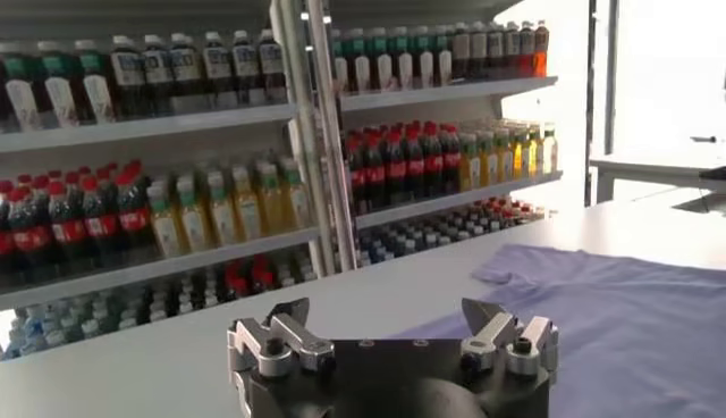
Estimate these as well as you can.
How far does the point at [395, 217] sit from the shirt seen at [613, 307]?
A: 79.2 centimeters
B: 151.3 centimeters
A: 79.2 centimeters
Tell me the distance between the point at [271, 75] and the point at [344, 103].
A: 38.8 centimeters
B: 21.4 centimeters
B: 21.4 centimeters
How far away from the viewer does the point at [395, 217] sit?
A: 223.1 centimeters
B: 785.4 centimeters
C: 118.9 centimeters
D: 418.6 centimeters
C: 118.9 centimeters
